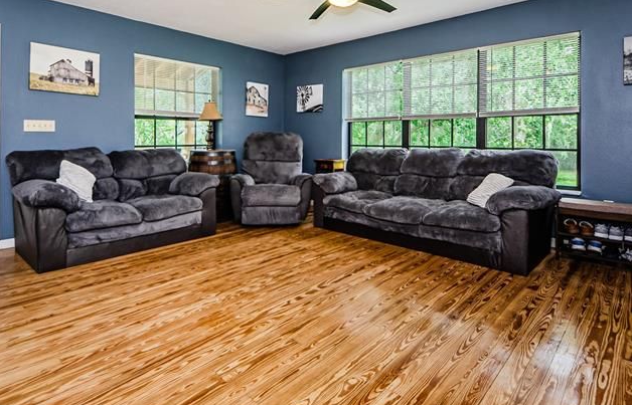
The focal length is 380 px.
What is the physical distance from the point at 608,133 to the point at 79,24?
5.72 m

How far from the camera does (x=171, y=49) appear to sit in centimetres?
489

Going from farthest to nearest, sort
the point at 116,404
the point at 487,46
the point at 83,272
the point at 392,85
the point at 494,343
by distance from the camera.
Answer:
the point at 392,85 → the point at 487,46 → the point at 83,272 → the point at 494,343 → the point at 116,404

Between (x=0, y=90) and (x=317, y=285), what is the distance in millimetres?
3672

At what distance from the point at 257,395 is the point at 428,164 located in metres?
3.39

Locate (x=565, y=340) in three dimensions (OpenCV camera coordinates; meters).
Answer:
(1.35, 0.72, 2.26)

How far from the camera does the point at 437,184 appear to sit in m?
4.37

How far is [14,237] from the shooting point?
3.85m

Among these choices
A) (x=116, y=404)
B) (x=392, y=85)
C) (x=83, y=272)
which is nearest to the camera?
(x=116, y=404)

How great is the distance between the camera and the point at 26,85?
147 inches

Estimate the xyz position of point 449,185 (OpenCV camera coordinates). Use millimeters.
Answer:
(1462, -230, 4274)

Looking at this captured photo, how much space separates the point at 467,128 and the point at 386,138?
1179 millimetres

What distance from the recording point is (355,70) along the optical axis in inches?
222

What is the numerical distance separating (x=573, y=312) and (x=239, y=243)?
287cm

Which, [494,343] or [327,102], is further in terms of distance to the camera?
[327,102]

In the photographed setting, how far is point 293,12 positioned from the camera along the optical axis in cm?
419

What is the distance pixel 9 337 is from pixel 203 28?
13.5 feet

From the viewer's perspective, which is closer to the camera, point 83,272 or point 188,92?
point 83,272

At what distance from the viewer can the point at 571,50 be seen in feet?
12.6

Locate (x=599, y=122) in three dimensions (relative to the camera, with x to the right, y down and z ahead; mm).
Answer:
(2772, -825, 3755)

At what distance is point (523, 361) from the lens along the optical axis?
2.05 m

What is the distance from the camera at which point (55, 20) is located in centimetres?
384

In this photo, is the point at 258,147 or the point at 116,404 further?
the point at 258,147
